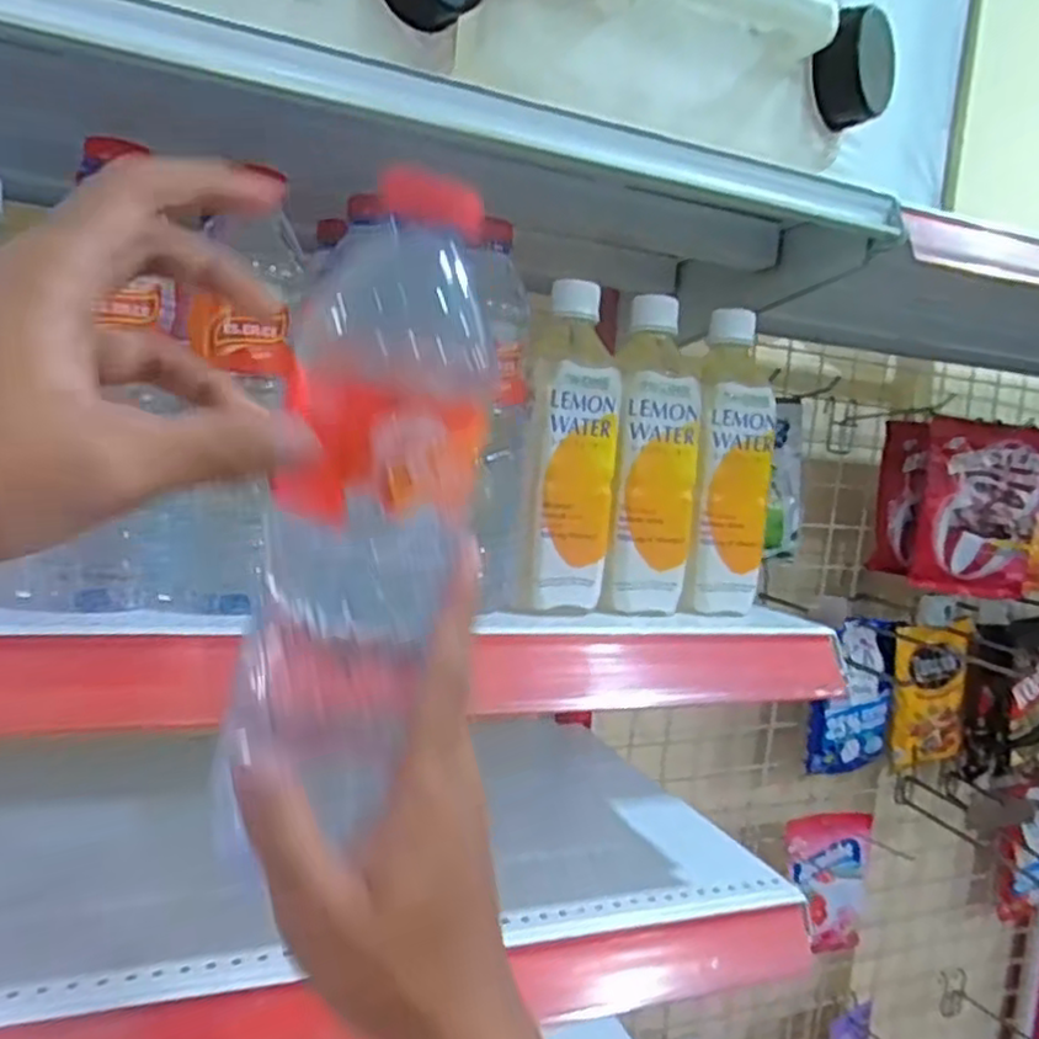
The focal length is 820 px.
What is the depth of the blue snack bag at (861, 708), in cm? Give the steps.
Opposite edges: (859, 617), (844, 773)
True size ≈ 19.5 cm
Apparent size = √((859 − 844)² + (773 − 617)²) = 157 px
Distance from the camera = focal length × true size ÷ apparent size = 820 × 19.5 ÷ 157 = 101.8 cm
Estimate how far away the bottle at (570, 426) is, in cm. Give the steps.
Opposite edges: (581, 278), (565, 613)
True size ≈ 21.1 cm
Apparent size = √((581 − 565)² + (613 − 278)²) = 335 px
Distance from the camera = focal length × true size ÷ apparent size = 820 × 21.1 ÷ 335 = 51.6 cm
